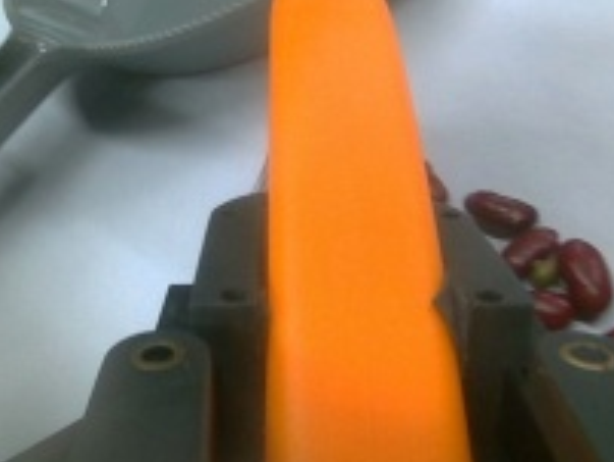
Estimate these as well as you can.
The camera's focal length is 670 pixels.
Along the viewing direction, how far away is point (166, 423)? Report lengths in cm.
Somewhere near 6.0 cm.
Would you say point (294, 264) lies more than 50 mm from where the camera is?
yes
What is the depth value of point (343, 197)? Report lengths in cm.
It's 8.4 cm away.
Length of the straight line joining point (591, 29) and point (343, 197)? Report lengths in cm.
11.4 cm
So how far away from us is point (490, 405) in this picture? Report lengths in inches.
The camera is 3.1 in from point (490, 405).
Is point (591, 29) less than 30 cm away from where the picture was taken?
yes
